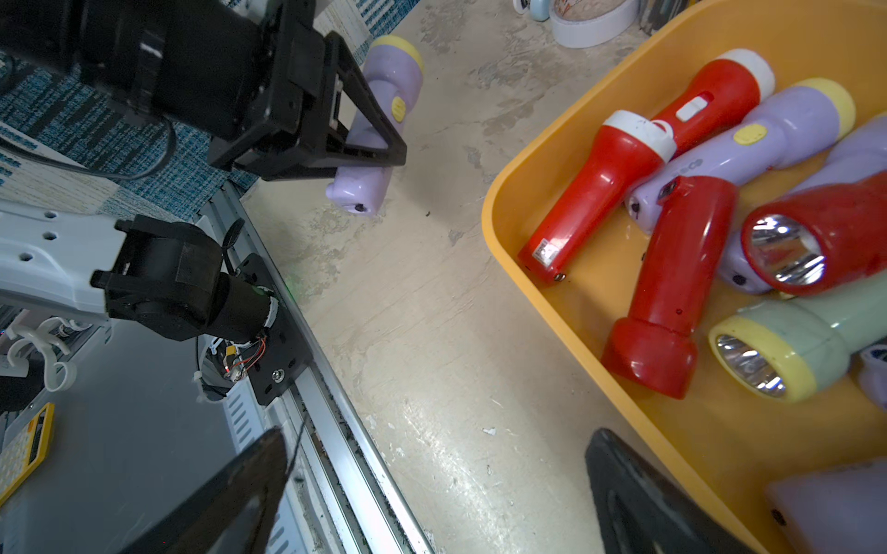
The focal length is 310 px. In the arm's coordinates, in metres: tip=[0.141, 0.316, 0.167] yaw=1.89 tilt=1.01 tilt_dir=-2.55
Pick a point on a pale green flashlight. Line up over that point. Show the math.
Pale green flashlight: pixel (786, 345)
Spot straight below the gripper: (526, 452)
Error right in the image ≈ 0.140 m
Error up in the image ≈ 0.044 m
Image right, in the arm's axes = (cos(yaw), sin(yaw)) = (cos(1.89), sin(1.89)) = (-0.314, 0.949)
Image up, in the arm's axes = (-sin(yaw), cos(yaw)) = (-0.949, -0.314)
Move = error right * image right + error up * image up = 0.140 * (-0.314, 0.949) + 0.044 * (-0.949, -0.314) = (-0.086, 0.119) m
New position = tip + move = (0.141, 0.316) + (-0.086, 0.119) = (0.055, 0.435) m
Length of the move = sqrt((-0.086)^2 + 0.119^2) = 0.147 m
Lined up to begin with (within 0.02 m)? 0.147 >= 0.02, so no
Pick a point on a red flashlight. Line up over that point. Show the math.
Red flashlight: pixel (651, 347)
Spot straight below the gripper: (526, 452)
Error right in the image ≈ 0.084 m
Error up in the image ≈ 0.050 m
Image right, in the arm's axes = (cos(yaw), sin(yaw)) = (cos(1.89), sin(1.89)) = (-0.314, 0.949)
Image up, in the arm's axes = (-sin(yaw), cos(yaw)) = (-0.949, -0.314)
Move = error right * image right + error up * image up = 0.084 * (-0.314, 0.949) + 0.050 * (-0.949, -0.314) = (-0.074, 0.064) m
New position = tip + move = (0.141, 0.316) + (-0.074, 0.064) = (0.067, 0.380) m
Length of the move = sqrt((-0.074)^2 + 0.064^2) = 0.098 m
Lined up to begin with (within 0.02 m)? 0.098 >= 0.02, so no
